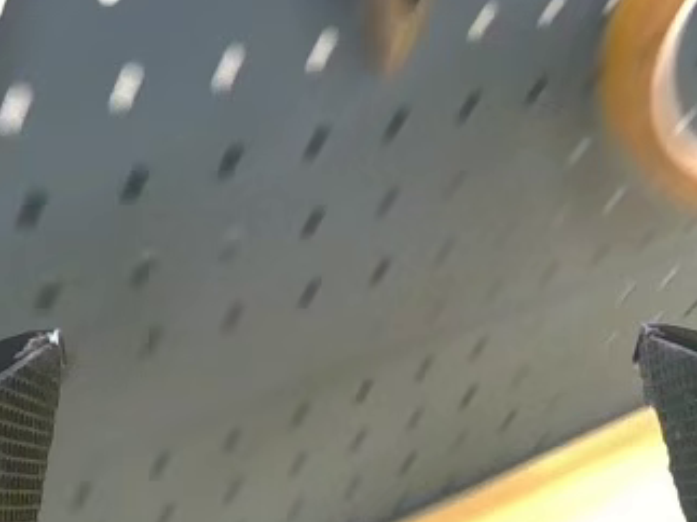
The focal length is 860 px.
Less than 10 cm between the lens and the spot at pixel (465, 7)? Nope.
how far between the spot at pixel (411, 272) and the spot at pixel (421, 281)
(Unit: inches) 0.3 in.
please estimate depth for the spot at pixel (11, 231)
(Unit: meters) 0.180 m.
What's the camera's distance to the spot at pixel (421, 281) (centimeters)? 26.0 cm.
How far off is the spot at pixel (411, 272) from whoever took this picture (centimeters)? 25.5 cm.
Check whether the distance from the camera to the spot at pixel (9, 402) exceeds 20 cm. Nope.
